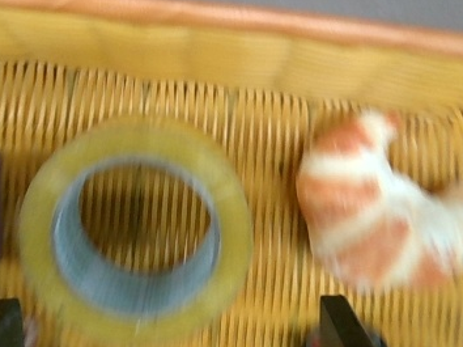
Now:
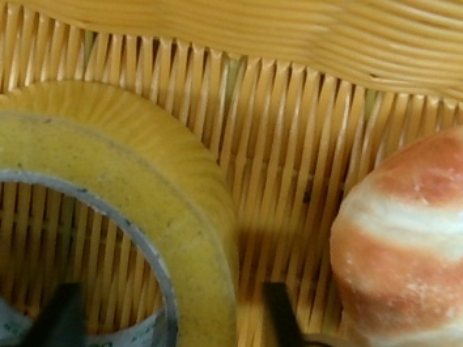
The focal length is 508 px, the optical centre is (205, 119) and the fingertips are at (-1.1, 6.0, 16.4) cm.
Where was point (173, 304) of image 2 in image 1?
[218, 221]
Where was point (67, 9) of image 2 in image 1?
[135, 69]
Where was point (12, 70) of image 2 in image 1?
[101, 107]
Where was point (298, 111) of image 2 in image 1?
[271, 117]
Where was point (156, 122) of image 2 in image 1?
[192, 132]
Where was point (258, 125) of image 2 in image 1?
[248, 127]
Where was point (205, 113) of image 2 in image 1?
[217, 124]
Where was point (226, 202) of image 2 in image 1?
[236, 174]
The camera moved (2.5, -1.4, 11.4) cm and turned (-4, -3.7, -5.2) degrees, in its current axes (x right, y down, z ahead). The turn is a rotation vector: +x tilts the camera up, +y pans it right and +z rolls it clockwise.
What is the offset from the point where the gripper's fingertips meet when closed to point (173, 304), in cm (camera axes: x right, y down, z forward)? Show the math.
Match in image 1: (218, 221)
Lens distortion: small
Without the rotation = (218, 221) rotated by (4, 3.7, 5.2) degrees = (243, 187)
Disparity in y = 187 - 304 = -117 px
Pixels from centre = 187 - 119 = 68 px
Depth = (focal length * move down - pixels from centre * move ahead) / disparity = (508 * (-1.4) - 68 * 11.4) / (-117) = (-711.2 - 775.2) / (-117) = -1486.4 / (-117) = 12.7 cm
Right of the camera = (x - centre x) * depth / focal length = (173 - 205) * 12.7 / 508 = -0.8 cm
Down from the camera = (y - centre y) * depth / focal length = (304 - 119) * 12.7 / 508 = 4.6 cm
Offset = (right, down, depth) - fingertips = (-0.8, 4.6, 12.7) - (-1.1, 6.0, 16.4) = (0.3, -1.4, -3.7) cm
If I closed now, would that point be between the fingertips? maybe
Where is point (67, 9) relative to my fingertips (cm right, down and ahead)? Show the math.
Match in image 1: (135, 69)
Lens distortion: small
Without the rotation = (135, 69) rotated by (4, 3.7, 5.2) degrees = (174, 29)
Disparity in x = 174 - 67 = 107 px
Pixels from centre = 174 - 205 = -31 px
Depth = (focal length * move right - pixels from centre * move ahead) / disparity = (508 * 2.5 - (-31) * 11.4) / 107 = (1270 - (-353.4)) / 107 = 1623.4 / 107 = 15.2 cm
Right of the camera = (x - centre x) * depth / focal length = (67 - 205) * 15.2 / 508 = -4.1 cm
Down from the camera = (y - centre y) * depth / focal length = (9 - 119) * 15.2 / 508 = -3.3 cm
Offset = (right, down, depth) - fingertips = (-4.1, -3.3, 15.2) - (-1.1, 6.0, 16.4) = (-3.0, -9.3, -1.2) cm
If I closed now, would that point be between the fingertips? no
